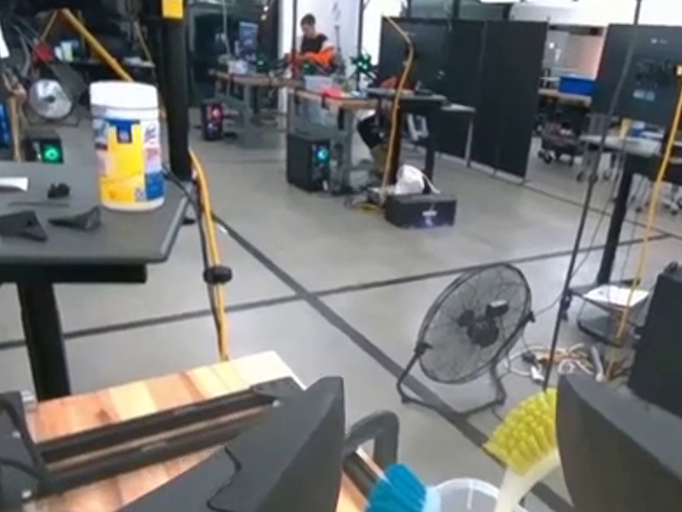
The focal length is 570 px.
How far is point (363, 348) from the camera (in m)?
2.695
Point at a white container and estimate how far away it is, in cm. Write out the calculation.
Pixel: (123, 102)
Endpoints: (122, 81), (135, 210)
Span in pixels = √((135 - 122)² + (210 - 81)²) = 130 px
Actual span ≈ 21.6 cm
Distance from the camera = focal length · actual span / span in pixels = 570 · 21.6 / 130 = 94.7 cm
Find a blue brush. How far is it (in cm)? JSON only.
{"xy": [404, 502], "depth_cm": 38.8}
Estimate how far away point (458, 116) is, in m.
4.852
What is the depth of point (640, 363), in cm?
242.4
